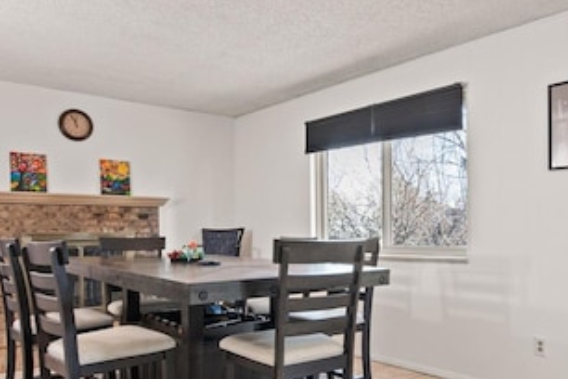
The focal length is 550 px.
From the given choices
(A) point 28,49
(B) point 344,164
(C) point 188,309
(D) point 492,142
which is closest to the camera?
(C) point 188,309

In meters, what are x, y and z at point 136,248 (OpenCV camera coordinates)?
(-1.07, 0.45, 4.27)

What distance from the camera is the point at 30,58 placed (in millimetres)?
4638

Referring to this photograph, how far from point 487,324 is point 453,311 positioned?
0.30 m

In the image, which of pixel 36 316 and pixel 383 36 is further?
pixel 383 36

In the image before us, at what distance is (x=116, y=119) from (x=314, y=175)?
6.95ft

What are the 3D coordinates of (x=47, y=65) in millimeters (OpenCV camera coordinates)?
(-1856, -963, 4828)

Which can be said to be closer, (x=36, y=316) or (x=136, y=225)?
(x=36, y=316)

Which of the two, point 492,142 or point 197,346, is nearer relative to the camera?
point 197,346

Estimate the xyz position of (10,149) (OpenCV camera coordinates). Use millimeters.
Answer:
(-2394, -325, 5335)

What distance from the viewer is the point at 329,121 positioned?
16.7 ft

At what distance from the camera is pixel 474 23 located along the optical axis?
358 centimetres

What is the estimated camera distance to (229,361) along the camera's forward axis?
2450 millimetres

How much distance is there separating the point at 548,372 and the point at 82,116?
4756 millimetres

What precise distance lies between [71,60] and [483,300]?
143 inches

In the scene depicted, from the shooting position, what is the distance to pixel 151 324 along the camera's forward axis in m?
3.09

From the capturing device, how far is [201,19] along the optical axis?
3719mm

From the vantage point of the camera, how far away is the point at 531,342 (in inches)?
130

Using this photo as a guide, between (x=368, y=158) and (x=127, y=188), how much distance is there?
257 cm

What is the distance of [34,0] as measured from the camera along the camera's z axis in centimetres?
351

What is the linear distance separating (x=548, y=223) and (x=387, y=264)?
1477 millimetres

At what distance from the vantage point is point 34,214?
529 cm

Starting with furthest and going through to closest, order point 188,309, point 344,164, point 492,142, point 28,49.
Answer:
point 344,164
point 28,49
point 492,142
point 188,309
